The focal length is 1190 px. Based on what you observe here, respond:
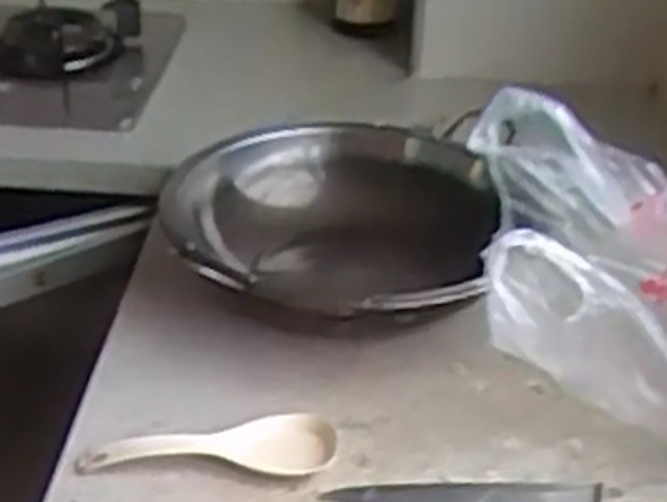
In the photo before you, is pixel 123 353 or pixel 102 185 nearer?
pixel 123 353

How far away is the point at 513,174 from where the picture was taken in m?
1.006

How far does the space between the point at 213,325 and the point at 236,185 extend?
0.189 metres

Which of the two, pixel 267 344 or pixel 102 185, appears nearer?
pixel 267 344

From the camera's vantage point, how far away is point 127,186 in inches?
55.13

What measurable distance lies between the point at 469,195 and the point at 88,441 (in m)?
0.464

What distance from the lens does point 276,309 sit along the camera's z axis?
1040 millimetres

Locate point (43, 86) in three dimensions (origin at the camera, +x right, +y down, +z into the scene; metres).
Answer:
(-0.395, -0.223, 1.615)

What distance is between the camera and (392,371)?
100.9 cm

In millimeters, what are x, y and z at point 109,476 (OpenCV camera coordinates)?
(-164, 165, 867)

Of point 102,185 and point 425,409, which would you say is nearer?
point 425,409

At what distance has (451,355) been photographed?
1.015 m

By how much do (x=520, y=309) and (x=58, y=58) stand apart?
3.061ft

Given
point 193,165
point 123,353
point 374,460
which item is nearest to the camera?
point 374,460

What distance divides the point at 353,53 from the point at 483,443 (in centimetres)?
104.6

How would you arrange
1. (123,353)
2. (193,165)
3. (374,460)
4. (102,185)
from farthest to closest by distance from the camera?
(102,185)
(193,165)
(123,353)
(374,460)

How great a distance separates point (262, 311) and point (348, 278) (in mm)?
197

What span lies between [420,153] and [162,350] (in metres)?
0.351

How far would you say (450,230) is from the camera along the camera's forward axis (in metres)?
1.170

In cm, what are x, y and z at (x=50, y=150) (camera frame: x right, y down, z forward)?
(-33.7, -12.0, 140.9)

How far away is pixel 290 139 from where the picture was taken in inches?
48.17

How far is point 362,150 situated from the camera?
1196 mm

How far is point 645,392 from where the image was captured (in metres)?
0.917
